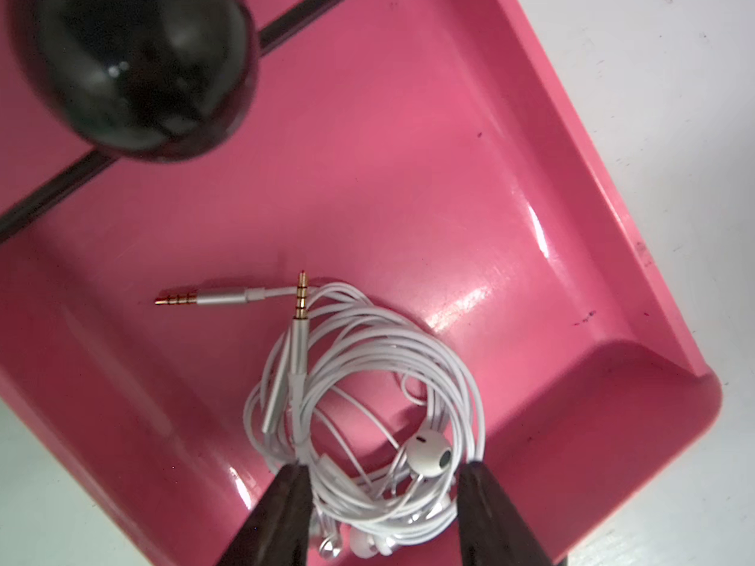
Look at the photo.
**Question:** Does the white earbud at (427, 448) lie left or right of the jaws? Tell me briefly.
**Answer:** Going by the photo, right.

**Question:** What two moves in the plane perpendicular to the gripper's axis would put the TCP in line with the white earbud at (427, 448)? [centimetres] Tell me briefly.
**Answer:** Go 1.5 cm to the right and 3.5 cm down.

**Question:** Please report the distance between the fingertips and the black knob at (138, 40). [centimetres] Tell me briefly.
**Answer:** 9.5 cm, roughly.

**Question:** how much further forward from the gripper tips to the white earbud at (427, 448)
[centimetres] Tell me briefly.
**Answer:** The white earbud at (427, 448) is 3.7 cm ahead.

